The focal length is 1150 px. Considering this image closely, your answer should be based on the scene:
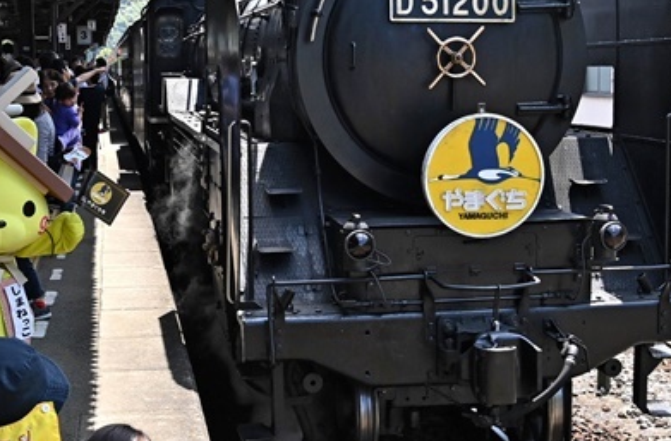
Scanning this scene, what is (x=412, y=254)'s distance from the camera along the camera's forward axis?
504 cm

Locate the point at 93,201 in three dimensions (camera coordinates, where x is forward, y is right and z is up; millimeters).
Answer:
(4913, -1030, 82)

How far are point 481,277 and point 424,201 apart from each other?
0.43m

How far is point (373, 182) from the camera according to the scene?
5.23 metres

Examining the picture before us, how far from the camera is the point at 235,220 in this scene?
5028 millimetres

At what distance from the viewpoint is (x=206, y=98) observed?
745cm

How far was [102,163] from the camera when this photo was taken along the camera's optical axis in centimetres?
1627

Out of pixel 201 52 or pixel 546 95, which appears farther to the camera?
pixel 201 52

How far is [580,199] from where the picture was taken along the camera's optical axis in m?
5.72

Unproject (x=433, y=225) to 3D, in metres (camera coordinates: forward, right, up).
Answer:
(5.06, 0.43, -0.02)

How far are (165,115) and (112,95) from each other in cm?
1785

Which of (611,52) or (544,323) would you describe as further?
(611,52)

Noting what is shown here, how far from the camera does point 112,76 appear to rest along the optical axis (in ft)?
94.4

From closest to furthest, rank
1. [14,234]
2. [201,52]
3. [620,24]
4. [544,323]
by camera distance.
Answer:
[14,234] → [544,323] → [620,24] → [201,52]

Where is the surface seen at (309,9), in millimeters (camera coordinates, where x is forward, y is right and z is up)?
(5063, -115, 940)

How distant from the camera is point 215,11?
18.3 ft

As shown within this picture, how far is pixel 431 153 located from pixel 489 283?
65cm

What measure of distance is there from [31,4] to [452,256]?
14688 mm

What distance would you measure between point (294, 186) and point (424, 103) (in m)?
0.72

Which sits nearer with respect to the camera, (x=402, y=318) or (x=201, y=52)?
(x=402, y=318)

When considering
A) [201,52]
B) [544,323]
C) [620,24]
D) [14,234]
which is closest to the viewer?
[14,234]

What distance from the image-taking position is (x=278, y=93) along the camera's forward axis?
220 inches

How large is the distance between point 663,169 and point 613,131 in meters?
0.55
